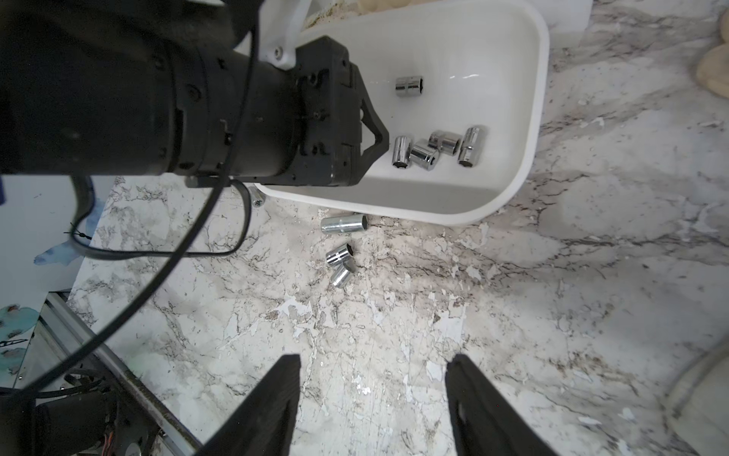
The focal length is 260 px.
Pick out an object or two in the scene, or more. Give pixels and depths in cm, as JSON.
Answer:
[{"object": "long chromed steel socket", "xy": [344, 225], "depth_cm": 26.2}]

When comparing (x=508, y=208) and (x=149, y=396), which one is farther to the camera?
(x=149, y=396)

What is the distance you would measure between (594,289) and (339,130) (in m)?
0.20

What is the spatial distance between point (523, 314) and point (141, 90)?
0.25 m

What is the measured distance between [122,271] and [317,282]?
373mm

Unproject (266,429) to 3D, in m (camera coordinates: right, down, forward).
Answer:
(-0.026, 0.050, 0.068)

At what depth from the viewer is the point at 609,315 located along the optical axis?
17.7cm

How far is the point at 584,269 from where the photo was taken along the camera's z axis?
0.19 m

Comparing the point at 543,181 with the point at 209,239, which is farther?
the point at 209,239

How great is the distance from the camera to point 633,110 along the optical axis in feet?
0.64

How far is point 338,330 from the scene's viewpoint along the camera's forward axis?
0.824 ft

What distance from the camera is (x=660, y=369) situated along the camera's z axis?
0.534ft

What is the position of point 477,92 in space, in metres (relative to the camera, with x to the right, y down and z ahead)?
(0.105, -0.116, 0.238)

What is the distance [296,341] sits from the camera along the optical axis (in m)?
0.27

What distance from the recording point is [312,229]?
28.7 centimetres

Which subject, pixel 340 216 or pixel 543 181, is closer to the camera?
pixel 543 181

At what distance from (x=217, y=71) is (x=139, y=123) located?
0.03m

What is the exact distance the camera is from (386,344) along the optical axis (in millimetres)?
231
